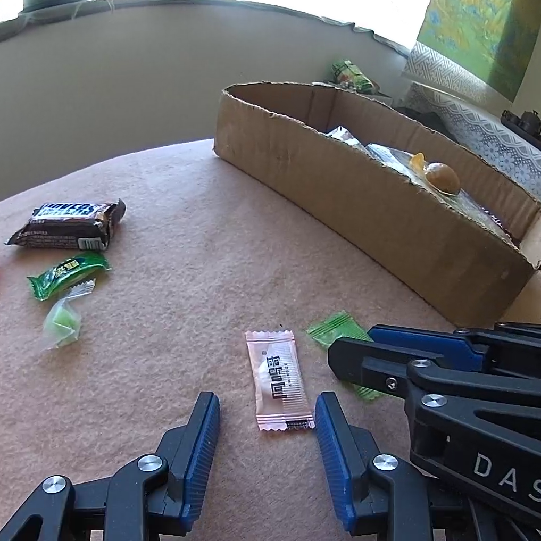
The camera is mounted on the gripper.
1. Which side of the green candy at column 83, row 264 is the midpoint between the pink sachet at column 281, row 396 and the green candy at column 83, row 264, right or left?
right
2. Assuming x increases rightward, does the green candy at column 83, row 264 have a smaller x-coordinate than the image's centre pixel?
yes
